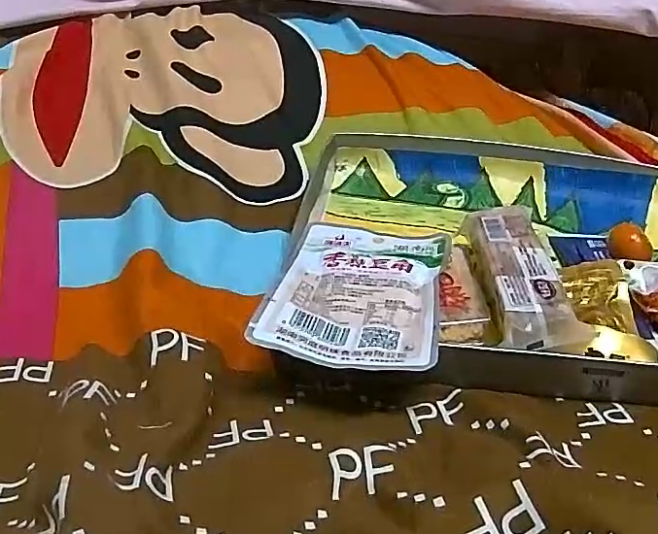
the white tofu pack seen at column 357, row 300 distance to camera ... 41 cm.
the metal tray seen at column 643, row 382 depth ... 37 cm.
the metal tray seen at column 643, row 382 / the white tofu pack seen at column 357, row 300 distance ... 17 cm.
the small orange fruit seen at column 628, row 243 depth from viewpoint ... 48 cm.
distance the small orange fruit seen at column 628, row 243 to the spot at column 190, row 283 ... 30 cm.
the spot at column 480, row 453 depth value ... 31 cm.
